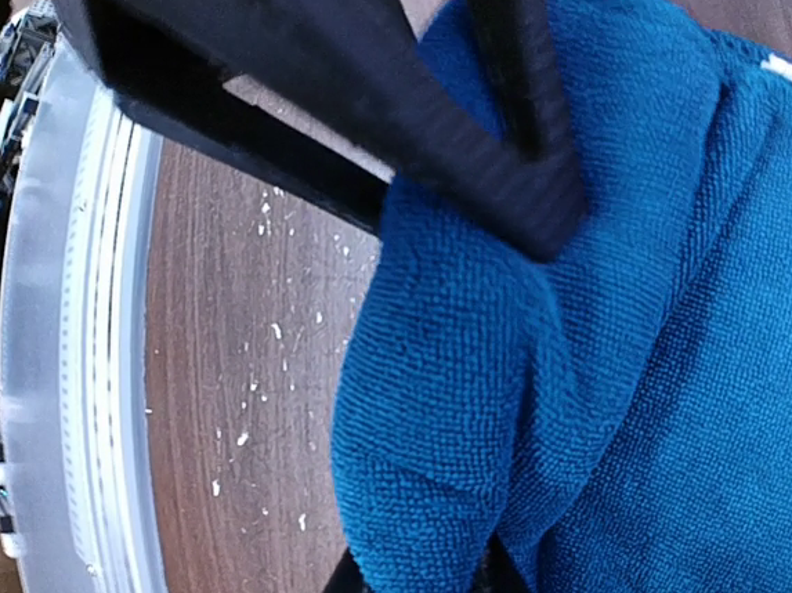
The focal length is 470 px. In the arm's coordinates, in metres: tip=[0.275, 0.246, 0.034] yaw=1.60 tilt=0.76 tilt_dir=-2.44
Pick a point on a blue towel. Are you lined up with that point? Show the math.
Blue towel: pixel (630, 404)
Going straight down, the gripper lands at: (477, 501)
Offset right in the picture ≈ 0.041 m
Offset up in the picture ≈ 0.028 m
Picture right, in the arm's axes = (cos(yaw), sin(yaw)) = (cos(1.60), sin(1.60)) = (-0.029, 1.000)
Picture up, in the arm's axes = (-sin(yaw), cos(yaw)) = (-1.000, -0.029)
Move = offset right * picture right + offset up * picture up = 0.041 * (-0.029, 1.000) + 0.028 * (-1.000, -0.029) = (-0.029, 0.040) m
New position = tip + move = (0.275, 0.246) + (-0.029, 0.040) = (0.246, 0.286) m
Length of the move = sqrt((-0.029)^2 + 0.040^2) = 0.049 m
Lined up (within 0.02 m)? 0.049 >= 0.02, so no
